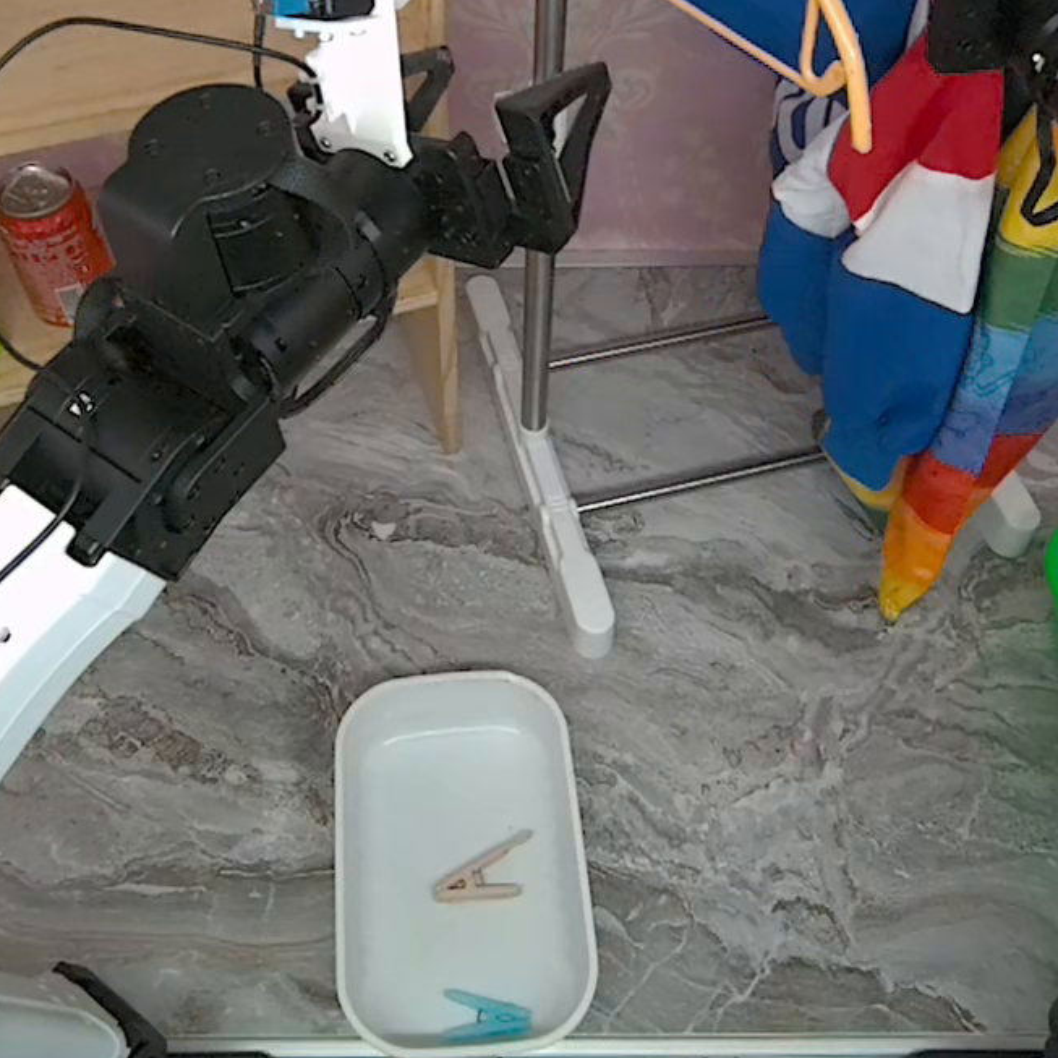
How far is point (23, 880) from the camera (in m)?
0.85
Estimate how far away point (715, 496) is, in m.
1.04
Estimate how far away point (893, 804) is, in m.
0.88
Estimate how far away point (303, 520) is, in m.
1.04
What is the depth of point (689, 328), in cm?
116.7
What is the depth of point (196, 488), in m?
0.43
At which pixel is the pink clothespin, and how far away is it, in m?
(467, 883), 0.838 m
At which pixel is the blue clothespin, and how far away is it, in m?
(490, 1021), 0.788 m
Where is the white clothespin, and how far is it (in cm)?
(381, 872), 85.2 cm
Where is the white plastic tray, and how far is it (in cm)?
(465, 857), 85.2 cm
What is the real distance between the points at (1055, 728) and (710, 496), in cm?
31.7
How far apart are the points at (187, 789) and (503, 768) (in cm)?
23.5
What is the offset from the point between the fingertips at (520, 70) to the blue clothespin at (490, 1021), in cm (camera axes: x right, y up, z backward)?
-1.5, -56.8, -21.9
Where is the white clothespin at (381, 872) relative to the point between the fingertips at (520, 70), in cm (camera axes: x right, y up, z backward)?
-9.2, -49.7, -28.2
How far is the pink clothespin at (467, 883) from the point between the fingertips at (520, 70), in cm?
56.7
